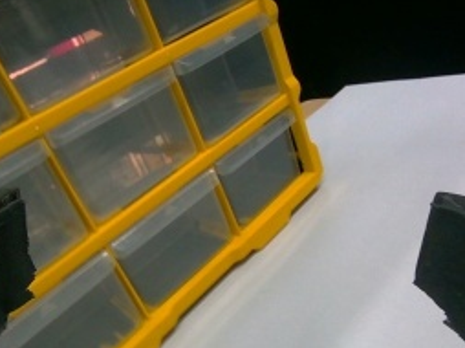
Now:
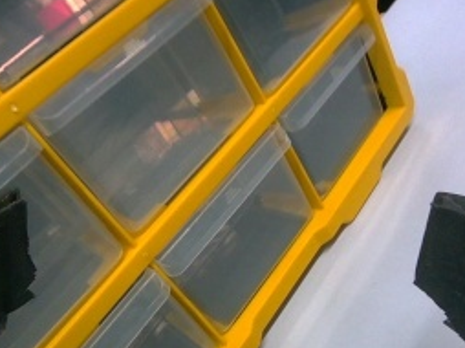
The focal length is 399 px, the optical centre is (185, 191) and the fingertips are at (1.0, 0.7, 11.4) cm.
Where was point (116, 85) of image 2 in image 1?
[105, 122]
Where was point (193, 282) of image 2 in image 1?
[133, 267]
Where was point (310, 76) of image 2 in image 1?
[242, 138]
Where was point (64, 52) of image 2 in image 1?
[77, 96]
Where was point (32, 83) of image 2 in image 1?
[51, 113]
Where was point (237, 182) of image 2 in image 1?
[175, 202]
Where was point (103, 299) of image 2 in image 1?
[67, 263]
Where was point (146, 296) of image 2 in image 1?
[98, 267]
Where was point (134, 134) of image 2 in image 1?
[112, 158]
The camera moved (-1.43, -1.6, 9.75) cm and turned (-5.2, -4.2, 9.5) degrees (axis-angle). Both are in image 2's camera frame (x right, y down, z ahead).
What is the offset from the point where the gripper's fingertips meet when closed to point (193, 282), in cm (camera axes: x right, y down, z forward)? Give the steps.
In image 1: (133, 267)
Lens distortion: small
Without the rotation = (133, 267) rotated by (5.2, 4.2, -9.5) degrees = (173, 235)
Disparity in y = 235 − 282 = -47 px
Pixels from centre = 235 − 191 = 44 px
Depth = (focal length × move down − pixels from centre × move ahead) ÷ disparity = (399 × (-1.6) − 44 × 9.75) ÷ (-47) = (-638.4 − 429) ÷ (-47) = -1067.4 ÷ (-47) = 22.7 cm
Right of the camera = (x − centre x) × depth ÷ focal length = (193 − 185) × 22.7 ÷ 399 = 0.5 cm
Down from the camera = (y − centre y) × depth ÷ focal length = (282 − 191) × 22.7 ÷ 399 = 5.2 cm
From the fingertips = (right, down, depth) − fingertips = (0.5, 5.2, 22.7) − (1.0, 0.7, 11.4) = (-0.5, 4.5, 11.3) cm
Would closing now pinch that exact spot? no
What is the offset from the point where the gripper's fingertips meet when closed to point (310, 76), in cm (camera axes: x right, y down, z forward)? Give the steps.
In image 1: (242, 138)
Lens distortion: small
Without the rotation = (242, 138) rotated by (5.2, 4.2, -9.5) degrees = (260, 88)
Disparity in x = 260 − 310 = -50 px
Pixels from centre = 260 − 185 = 75 px
Depth = (focal length × move right − pixels from centre × move ahead) ÷ disparity = (399 × (-1.43) − 75 × 9.75) ÷ (-50) = (-570.57 − 731.25) ÷ (-50) = -1301.82 ÷ (-50) = 26.0 cm
Right of the camera = (x − centre x) × depth ÷ focal length = (310 − 185) × 26.0 ÷ 399 = 8.1 cm
Down from the camera = (y − centre y) × depth ÷ focal length = (76 − 191) × 26.0 ÷ 399 = -7.5 cm
From the fingertips = (right, down, depth) − fingertips = (8.1, -7.5, 26.0) − (1.0, 0.7, 11.4) = (7.1, -8.2, 14.6) cm
Would closing now pinch that exact spot? no
